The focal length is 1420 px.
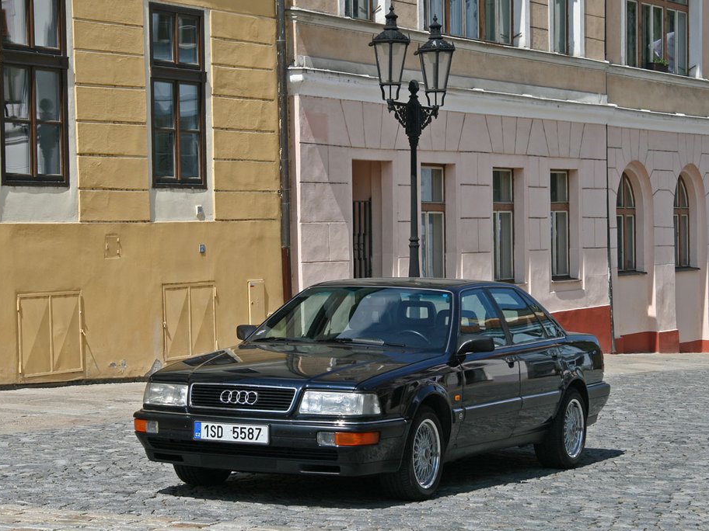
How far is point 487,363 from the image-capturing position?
10136 millimetres

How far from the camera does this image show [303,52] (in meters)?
20.2

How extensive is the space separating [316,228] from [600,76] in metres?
9.04

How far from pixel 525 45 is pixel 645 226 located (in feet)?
18.8

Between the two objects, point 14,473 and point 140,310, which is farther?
point 140,310

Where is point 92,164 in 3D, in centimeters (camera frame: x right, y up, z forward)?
(-322, 124, 1744)

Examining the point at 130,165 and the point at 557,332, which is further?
the point at 130,165

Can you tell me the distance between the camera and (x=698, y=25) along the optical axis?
30759 millimetres

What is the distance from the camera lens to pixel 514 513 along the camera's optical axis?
8972 millimetres

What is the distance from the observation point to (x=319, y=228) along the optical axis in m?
20.4

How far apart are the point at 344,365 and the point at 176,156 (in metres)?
10.1

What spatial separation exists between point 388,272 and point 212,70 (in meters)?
4.76

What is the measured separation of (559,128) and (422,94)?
13.5 ft

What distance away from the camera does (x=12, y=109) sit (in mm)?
16768

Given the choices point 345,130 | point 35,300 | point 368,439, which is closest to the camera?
point 368,439

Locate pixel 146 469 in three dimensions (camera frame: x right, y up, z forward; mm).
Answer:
(-1550, -1521, 10597)

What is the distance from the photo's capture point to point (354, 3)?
21469 millimetres

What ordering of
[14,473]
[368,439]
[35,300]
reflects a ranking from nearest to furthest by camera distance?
[368,439], [14,473], [35,300]

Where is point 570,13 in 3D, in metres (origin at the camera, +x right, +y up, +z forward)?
(4.03, 4.71, 26.58)

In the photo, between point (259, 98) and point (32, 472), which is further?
point (259, 98)

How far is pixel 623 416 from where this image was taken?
15.4 meters

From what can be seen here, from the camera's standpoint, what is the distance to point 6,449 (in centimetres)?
1146

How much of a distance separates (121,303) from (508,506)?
941cm
